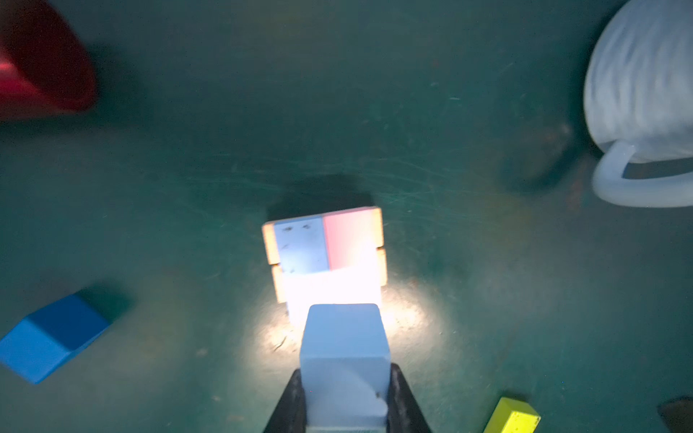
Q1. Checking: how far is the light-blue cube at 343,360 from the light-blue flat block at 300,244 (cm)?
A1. 8 centimetres

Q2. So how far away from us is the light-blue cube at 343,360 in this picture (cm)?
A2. 8 centimetres

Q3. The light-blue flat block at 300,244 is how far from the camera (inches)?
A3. 6 inches

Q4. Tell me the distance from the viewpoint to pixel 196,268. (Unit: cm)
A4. 17 centimetres

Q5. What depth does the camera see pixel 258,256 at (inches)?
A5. 7 inches

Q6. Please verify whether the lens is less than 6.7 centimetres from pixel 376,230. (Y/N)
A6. N

